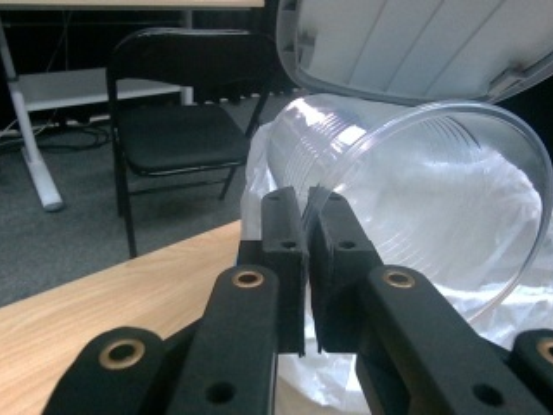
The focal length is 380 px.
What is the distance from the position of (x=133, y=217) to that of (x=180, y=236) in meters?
0.217

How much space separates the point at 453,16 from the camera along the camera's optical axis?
0.238 metres

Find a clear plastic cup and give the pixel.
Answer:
(419, 199)

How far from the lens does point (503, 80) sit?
275 millimetres

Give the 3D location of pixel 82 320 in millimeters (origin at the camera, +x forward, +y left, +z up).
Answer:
(398, 210, -122)

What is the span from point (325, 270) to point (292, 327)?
0.049ft

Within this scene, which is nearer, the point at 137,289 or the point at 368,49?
the point at 368,49

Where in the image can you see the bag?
(522, 286)

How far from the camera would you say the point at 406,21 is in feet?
0.800

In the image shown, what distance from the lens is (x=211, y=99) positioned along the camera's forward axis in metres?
2.363

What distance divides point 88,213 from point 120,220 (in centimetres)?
13.0

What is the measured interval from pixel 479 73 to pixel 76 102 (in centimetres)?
173.9

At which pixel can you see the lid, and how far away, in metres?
[451, 44], 0.259 metres

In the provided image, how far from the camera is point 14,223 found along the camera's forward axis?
1.349 meters

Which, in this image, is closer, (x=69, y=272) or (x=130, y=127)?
(x=130, y=127)

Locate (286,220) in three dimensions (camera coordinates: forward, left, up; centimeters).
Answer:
(9.5, -0.2, -0.3)

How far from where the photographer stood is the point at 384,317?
0.065 metres

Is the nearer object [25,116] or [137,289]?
[137,289]

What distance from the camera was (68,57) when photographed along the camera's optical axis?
66.48 inches

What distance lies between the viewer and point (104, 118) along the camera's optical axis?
2.067m
